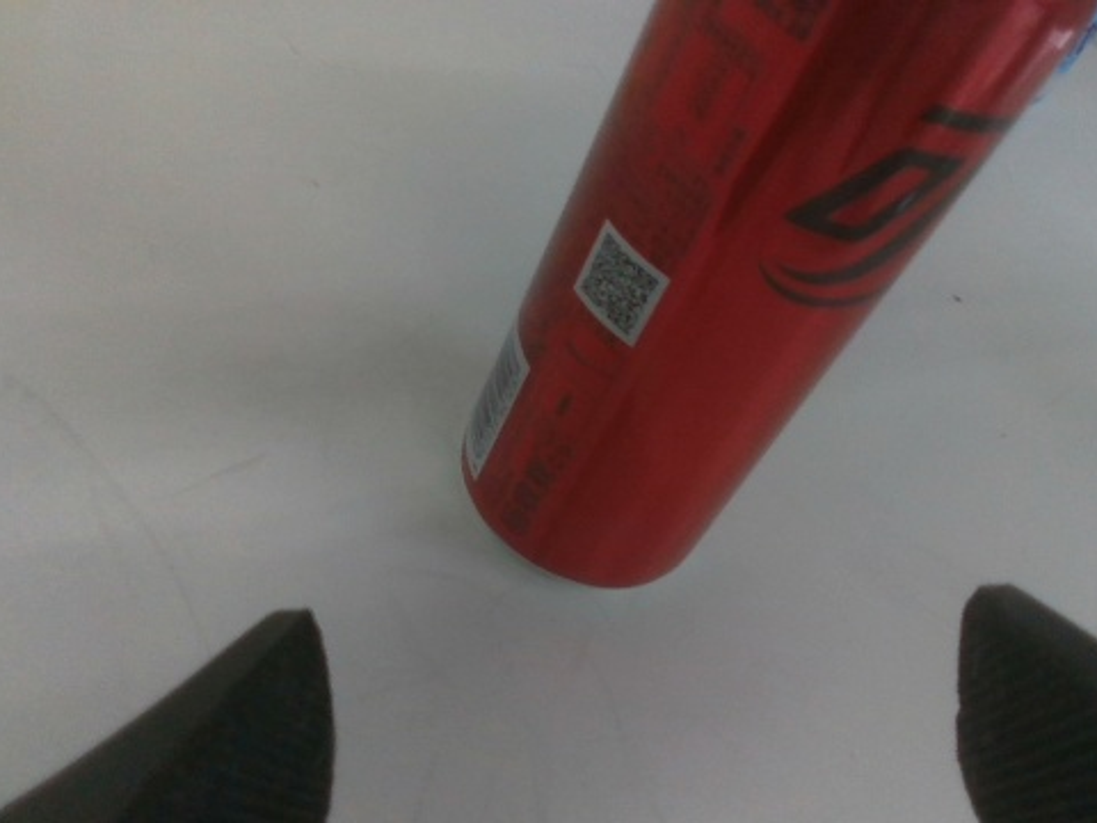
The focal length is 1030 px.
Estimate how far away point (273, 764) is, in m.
0.101
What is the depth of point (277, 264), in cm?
26.2
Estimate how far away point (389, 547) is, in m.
0.216
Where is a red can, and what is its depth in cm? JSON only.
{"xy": [807, 122], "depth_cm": 14.6}
